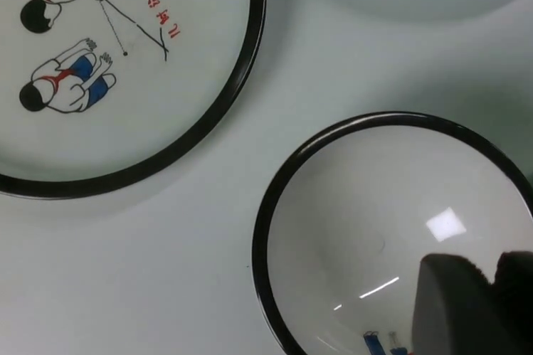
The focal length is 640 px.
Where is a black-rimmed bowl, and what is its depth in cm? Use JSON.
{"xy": [376, 196], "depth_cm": 28.3}
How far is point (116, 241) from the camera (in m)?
0.301
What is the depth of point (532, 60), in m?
0.308
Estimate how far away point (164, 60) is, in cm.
30.7
